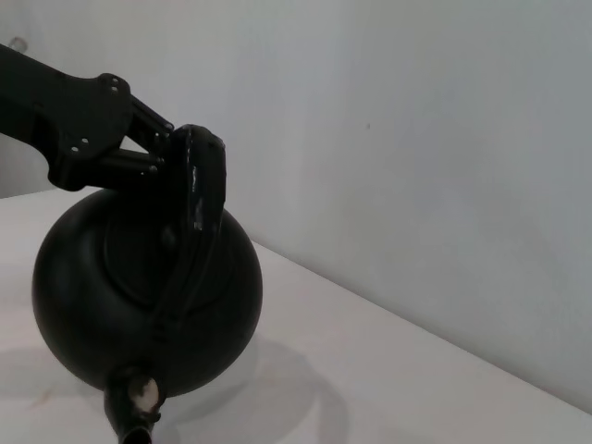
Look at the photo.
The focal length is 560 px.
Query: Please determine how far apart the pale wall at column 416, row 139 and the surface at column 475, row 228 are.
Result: 80 mm
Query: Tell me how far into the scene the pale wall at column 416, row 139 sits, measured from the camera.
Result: 429 mm
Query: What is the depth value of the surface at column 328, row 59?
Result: 471 mm
